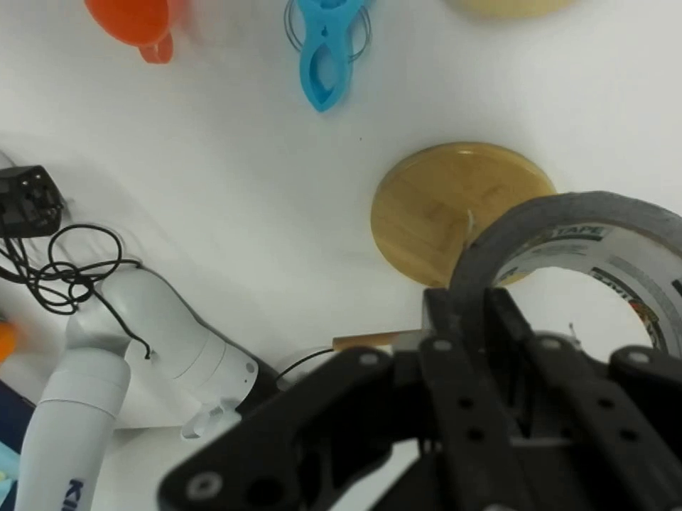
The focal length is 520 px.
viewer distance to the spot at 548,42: 33.7 cm
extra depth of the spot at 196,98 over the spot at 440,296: 26.5 cm
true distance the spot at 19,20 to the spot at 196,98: 13.8 cm
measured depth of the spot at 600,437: 8.6 cm
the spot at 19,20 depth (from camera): 40.6 cm
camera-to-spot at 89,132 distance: 47.1 cm
